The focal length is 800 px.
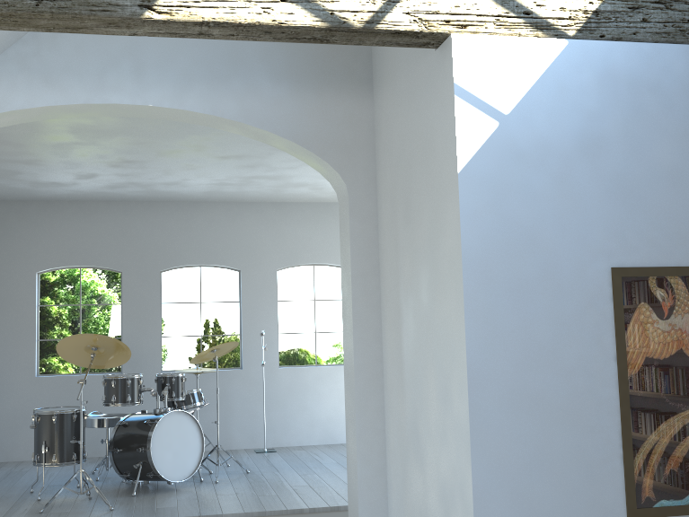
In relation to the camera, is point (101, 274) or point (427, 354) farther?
point (101, 274)

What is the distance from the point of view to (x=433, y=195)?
143 inches

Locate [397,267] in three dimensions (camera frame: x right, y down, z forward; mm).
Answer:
(277, 49, 4198)

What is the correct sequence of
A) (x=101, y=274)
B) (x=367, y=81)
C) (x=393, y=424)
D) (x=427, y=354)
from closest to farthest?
1. (x=427, y=354)
2. (x=393, y=424)
3. (x=367, y=81)
4. (x=101, y=274)

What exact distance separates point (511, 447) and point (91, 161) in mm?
5147

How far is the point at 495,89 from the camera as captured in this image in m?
3.41

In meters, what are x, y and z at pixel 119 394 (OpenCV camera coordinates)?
(-1.95, 1.18, 6.85)

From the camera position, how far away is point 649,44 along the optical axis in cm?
359

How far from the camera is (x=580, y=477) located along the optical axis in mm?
3319

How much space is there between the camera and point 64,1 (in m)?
3.06

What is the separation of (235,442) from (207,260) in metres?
2.16

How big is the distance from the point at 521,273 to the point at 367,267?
1.32 m

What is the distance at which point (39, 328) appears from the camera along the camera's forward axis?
9047 millimetres

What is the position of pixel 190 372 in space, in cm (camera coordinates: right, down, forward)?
(-159, 118, 822)

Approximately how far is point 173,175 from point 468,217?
16.8 ft

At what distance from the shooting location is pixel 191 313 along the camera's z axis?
944cm

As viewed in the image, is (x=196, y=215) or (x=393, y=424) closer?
(x=393, y=424)

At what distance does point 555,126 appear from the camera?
3451 millimetres

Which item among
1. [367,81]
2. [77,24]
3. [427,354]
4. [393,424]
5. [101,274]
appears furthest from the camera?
[101,274]

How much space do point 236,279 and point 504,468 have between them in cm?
667

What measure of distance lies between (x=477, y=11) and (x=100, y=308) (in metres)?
6.91

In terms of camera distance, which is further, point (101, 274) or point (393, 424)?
point (101, 274)

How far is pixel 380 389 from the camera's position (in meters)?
4.47
